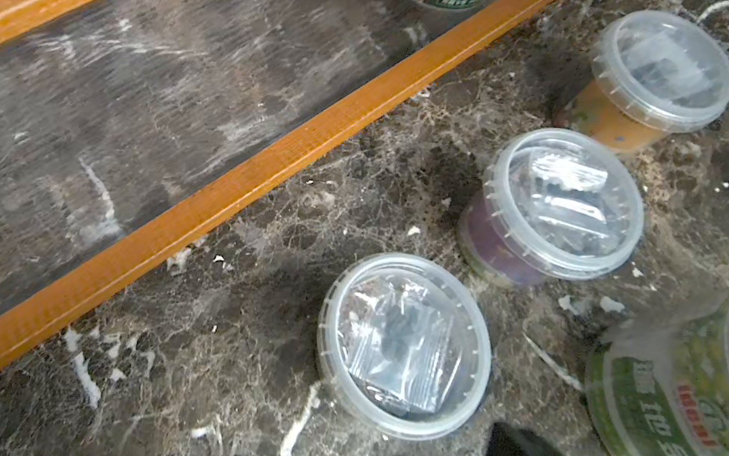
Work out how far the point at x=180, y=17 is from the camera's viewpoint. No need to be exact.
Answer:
~32 centimetres.
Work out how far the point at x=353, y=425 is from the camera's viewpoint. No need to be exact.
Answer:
~27 centimetres.
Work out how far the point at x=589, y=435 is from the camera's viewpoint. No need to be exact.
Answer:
~31 centimetres.
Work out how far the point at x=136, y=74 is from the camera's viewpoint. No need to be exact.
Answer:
~30 centimetres.
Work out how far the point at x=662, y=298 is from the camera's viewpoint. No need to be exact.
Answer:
~35 centimetres.
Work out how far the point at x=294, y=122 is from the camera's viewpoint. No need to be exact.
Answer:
~32 centimetres.
